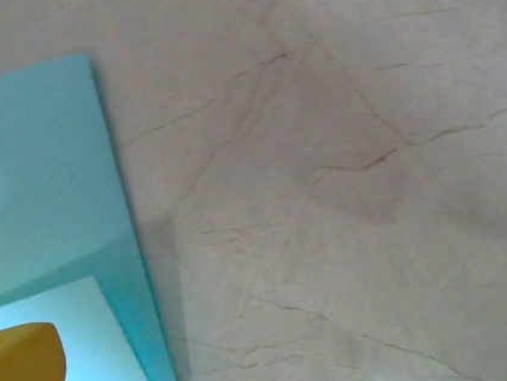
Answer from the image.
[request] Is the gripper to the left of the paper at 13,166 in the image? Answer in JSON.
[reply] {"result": false}
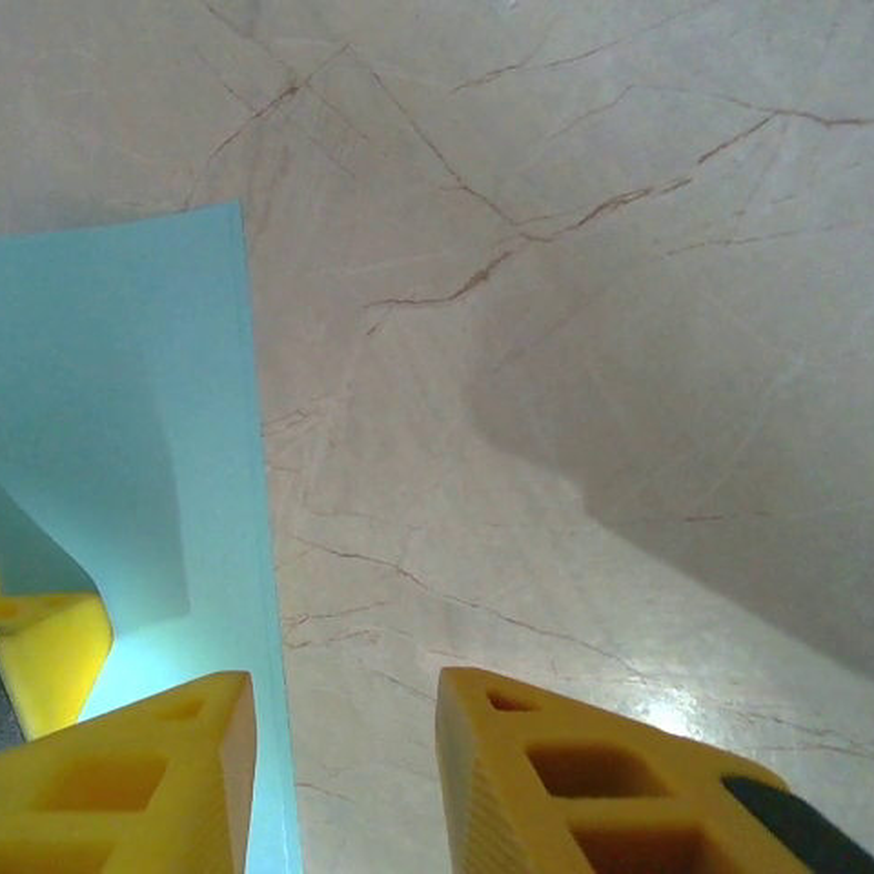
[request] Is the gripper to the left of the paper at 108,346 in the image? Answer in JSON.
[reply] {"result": false}
